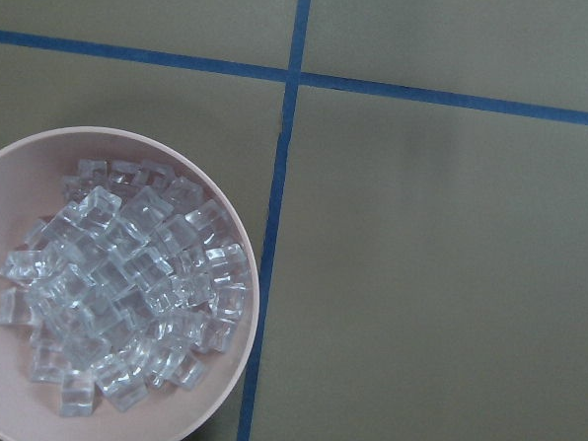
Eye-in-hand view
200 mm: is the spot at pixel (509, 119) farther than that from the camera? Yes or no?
yes
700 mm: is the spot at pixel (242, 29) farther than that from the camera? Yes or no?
no
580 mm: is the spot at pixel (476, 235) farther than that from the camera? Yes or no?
no
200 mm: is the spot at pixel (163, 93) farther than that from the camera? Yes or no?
yes
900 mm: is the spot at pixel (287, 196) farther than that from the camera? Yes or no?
no
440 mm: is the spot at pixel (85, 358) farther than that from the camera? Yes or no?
no
